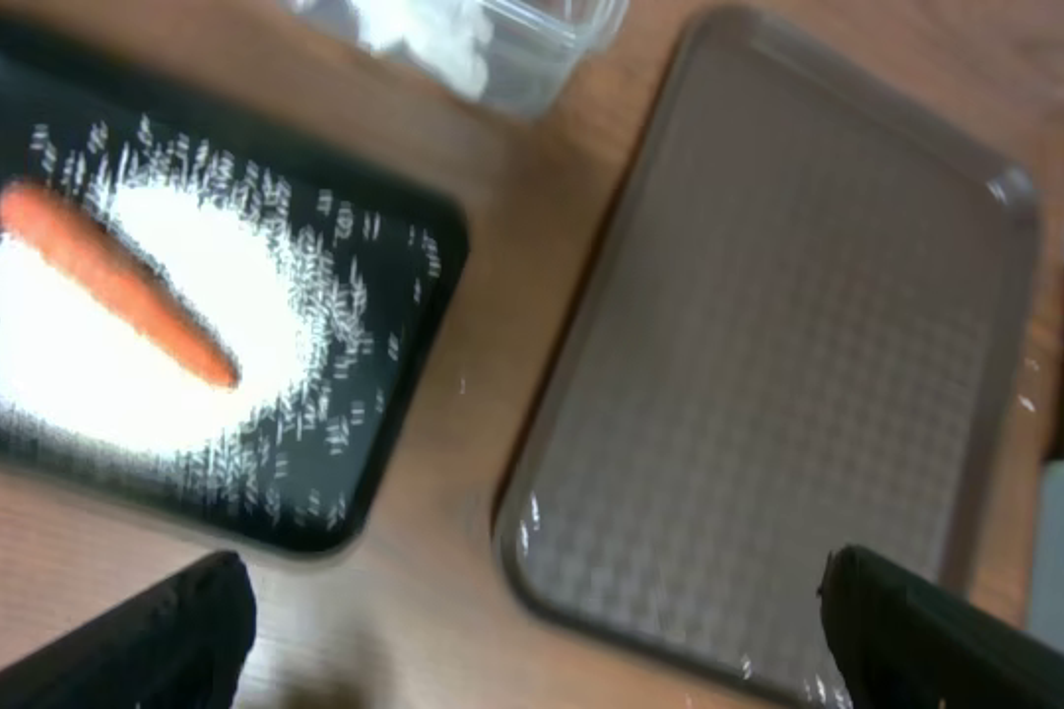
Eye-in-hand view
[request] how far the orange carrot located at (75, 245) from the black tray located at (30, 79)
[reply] about 3.9 inches
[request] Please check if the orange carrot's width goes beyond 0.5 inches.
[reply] yep
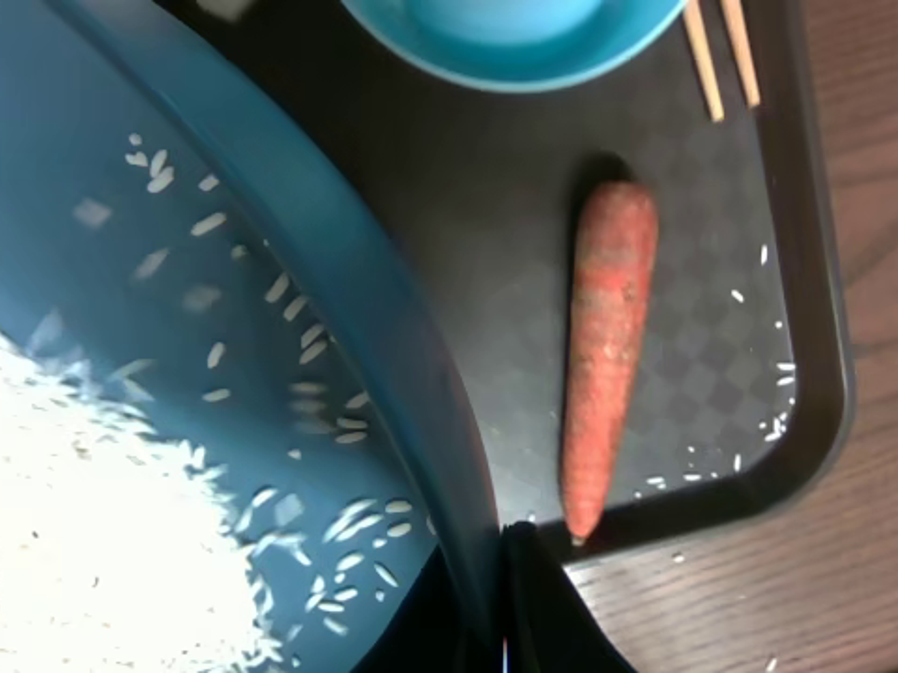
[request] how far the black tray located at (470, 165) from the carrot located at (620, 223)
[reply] about 2.3 inches
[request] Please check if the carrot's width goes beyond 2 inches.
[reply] nope
